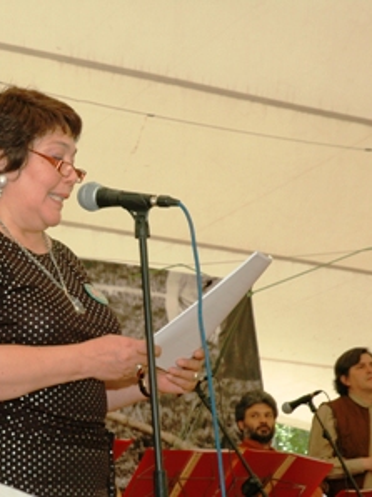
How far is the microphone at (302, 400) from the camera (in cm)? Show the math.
Edge pixels: (281, 407), (323, 391)
Real span across the view ≈ 19.8 cm
Apparent span = sqrt((323 - 281)^2 + (407 - 391)^2) = 45 px
Focal length ≈ 1700 px
Depth = focal length * real span / apparent span = 1700 * 19.8 / 45 = 748.0 cm
